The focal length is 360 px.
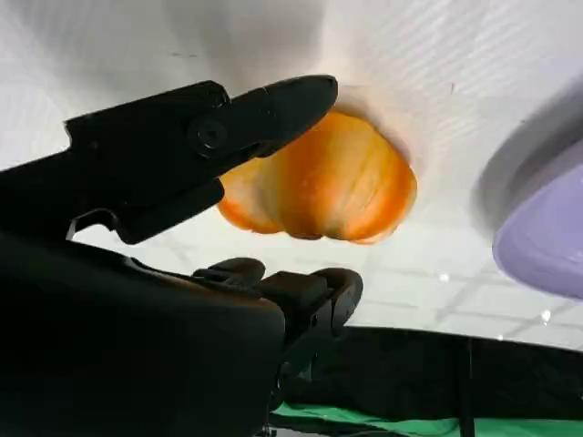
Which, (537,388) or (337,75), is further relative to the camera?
(537,388)

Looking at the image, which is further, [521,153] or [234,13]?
[521,153]

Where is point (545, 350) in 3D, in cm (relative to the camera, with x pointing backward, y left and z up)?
(-70.1, -50.3, -25.6)

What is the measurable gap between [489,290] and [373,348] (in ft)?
1.497

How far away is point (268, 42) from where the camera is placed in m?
0.138

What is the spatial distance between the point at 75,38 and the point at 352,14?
116mm

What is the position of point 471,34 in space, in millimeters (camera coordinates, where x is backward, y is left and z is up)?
(-123, -63, 65)

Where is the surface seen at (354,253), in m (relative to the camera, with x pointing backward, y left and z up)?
(-0.287, -0.050, -0.026)

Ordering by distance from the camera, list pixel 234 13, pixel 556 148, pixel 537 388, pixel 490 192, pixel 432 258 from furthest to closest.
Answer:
pixel 537 388 > pixel 432 258 > pixel 490 192 > pixel 556 148 > pixel 234 13

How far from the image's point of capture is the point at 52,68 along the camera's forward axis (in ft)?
0.544

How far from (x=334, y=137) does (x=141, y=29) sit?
0.291 ft

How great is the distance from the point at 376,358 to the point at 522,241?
56.0cm

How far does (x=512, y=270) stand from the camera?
0.225 meters

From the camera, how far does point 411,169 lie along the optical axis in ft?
0.575

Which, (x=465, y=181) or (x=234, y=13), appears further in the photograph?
(x=465, y=181)

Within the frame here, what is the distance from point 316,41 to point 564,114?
10.6 centimetres

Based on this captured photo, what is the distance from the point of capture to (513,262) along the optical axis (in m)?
0.224

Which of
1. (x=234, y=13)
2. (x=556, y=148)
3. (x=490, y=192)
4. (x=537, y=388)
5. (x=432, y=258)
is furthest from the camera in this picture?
(x=537, y=388)

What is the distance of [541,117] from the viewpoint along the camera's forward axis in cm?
14.8

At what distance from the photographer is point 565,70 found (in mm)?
129

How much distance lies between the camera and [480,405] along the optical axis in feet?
2.194

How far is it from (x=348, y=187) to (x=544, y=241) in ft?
0.514

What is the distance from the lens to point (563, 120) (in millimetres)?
147
